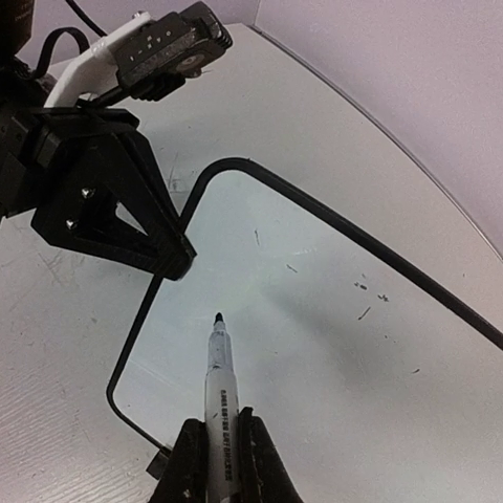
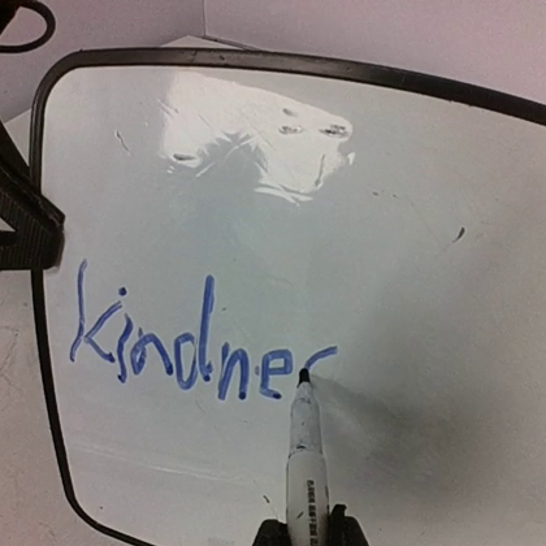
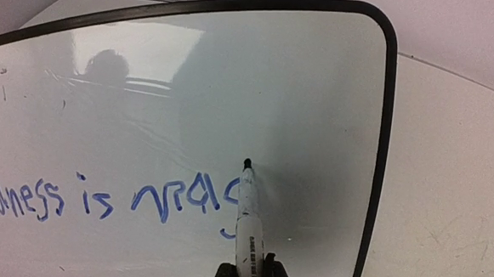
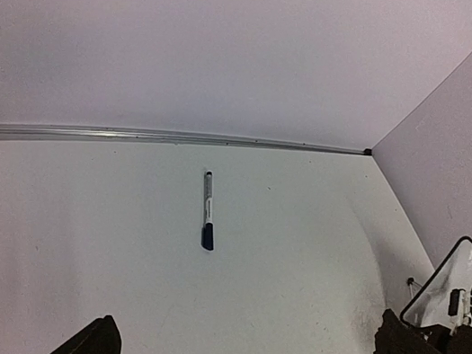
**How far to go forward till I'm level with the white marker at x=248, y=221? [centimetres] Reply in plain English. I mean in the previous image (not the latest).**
Along the tool axis, the white marker at x=248, y=221 sits beyond the tool tip by 1.6 centimetres.

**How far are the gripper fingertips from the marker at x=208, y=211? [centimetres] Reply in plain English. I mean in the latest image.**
Measured at the fingertips, my distance to the marker at x=208, y=211 is 38.4 centimetres.

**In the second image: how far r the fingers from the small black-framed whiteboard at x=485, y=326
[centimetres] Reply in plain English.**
Measured from the fingertips, the small black-framed whiteboard at x=485, y=326 is 7.4 centimetres away.

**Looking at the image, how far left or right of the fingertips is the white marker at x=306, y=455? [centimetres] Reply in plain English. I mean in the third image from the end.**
I need to move sideways to line up with the white marker at x=306, y=455, and the move is 0.2 centimetres left.

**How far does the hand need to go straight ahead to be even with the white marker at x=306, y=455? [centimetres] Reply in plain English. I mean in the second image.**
The forward distance from the fingertips along the approach axis to the white marker at x=306, y=455 is 1.7 centimetres.

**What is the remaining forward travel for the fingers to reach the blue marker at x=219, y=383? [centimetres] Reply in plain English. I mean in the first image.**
Along the gripper's pointing direction, the blue marker at x=219, y=383 lies ahead of the fingertips by 1.4 centimetres.

